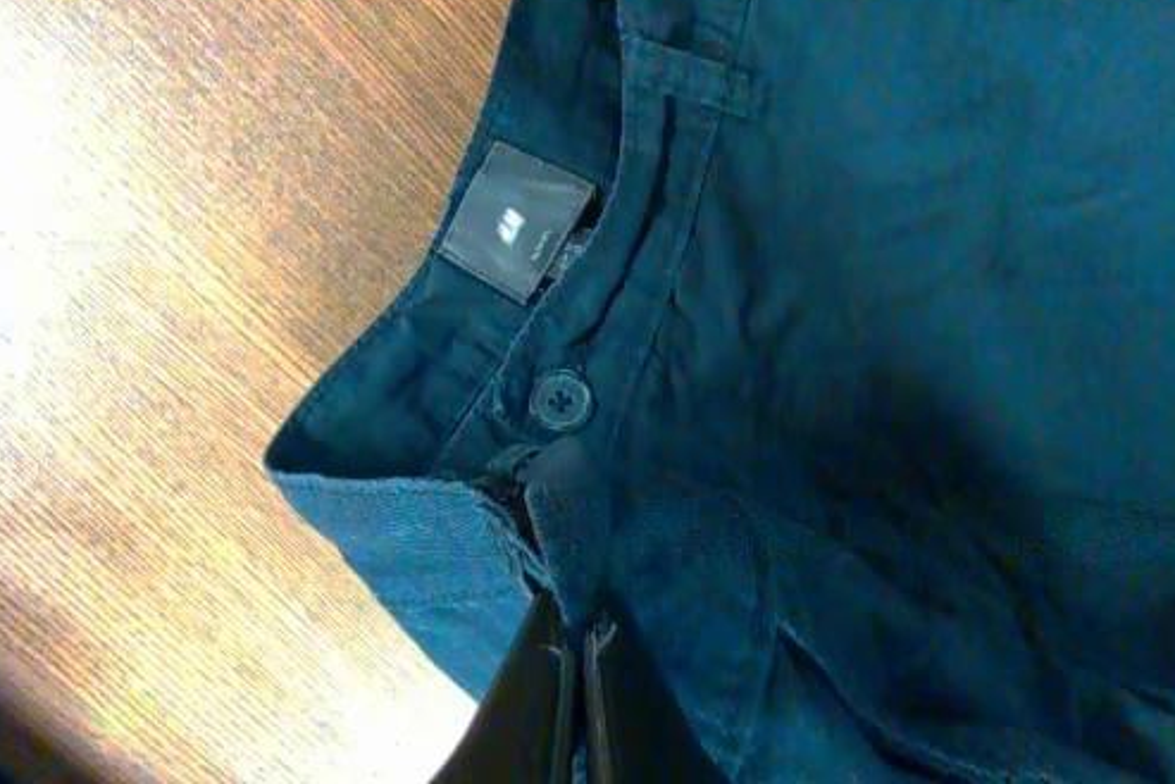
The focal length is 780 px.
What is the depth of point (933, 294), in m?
0.242
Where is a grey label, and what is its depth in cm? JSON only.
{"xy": [518, 222], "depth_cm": 22.1}
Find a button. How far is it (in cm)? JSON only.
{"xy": [566, 399], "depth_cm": 22.6}
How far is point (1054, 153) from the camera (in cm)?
23.7
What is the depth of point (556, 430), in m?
0.225
